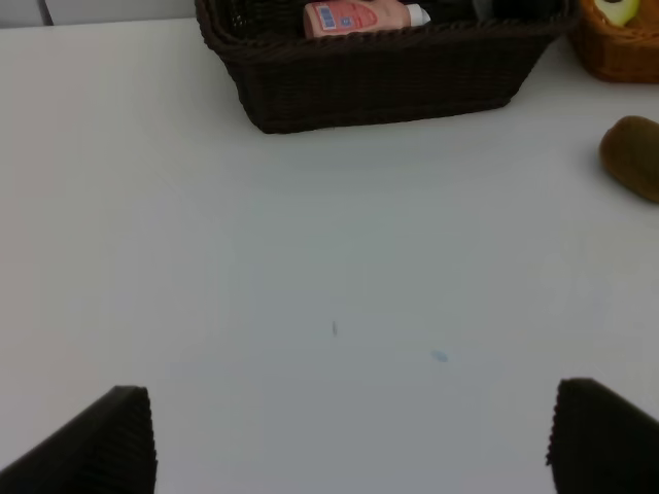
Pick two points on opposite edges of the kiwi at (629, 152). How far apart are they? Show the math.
Real size ≈ 5.9 cm
Opposite edges: (629, 116), (629, 189)
Size in the image = 189 − 116 = 73 px
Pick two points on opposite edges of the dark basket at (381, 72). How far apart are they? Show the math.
Real size ≈ 25.3 cm
Opposite edges: (227, 66), (532, 66)
Size in the image = 532 − 227 = 305 px
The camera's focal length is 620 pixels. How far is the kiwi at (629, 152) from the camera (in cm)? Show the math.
Distance = focal length × real size / size in the image = 620 × 5.9 / 73 = 50.1 cm
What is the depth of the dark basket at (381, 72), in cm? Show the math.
Distance = focal length × real size / size in the image = 620 × 25.3 / 305 = 51.4 cm
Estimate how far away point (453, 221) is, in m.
0.49
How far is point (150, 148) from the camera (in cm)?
52.7
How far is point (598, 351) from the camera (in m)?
0.42
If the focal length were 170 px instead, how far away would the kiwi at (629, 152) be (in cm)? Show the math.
Distance = focal length × real size / size in the image = 170 × 5.9 / 73 = 13.7 cm
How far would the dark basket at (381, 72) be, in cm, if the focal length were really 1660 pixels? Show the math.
Distance = focal length × real size / size in the image = 1660 × 25.3 / 305 = 137.7 cm
